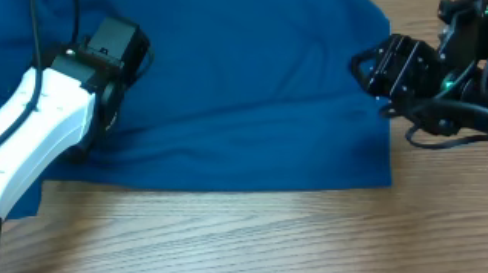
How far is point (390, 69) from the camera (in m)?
0.703
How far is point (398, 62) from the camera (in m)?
0.706
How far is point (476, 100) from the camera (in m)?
0.579
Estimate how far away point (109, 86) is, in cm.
63.8
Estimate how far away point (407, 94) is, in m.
0.692
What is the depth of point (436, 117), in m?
0.681
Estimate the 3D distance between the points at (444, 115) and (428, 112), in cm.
2.0
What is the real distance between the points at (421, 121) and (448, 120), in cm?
4.8
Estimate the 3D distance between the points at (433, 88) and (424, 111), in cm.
2.8
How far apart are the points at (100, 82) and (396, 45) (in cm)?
30.6
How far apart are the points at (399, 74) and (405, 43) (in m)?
0.034
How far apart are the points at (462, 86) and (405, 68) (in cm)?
5.8
